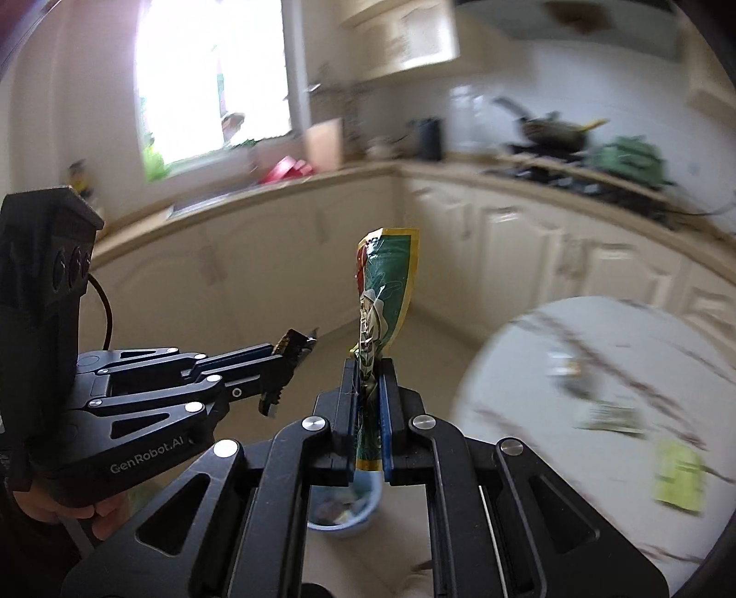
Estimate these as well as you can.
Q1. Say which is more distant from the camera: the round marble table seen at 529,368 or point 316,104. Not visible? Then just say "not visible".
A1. It's point 316,104.

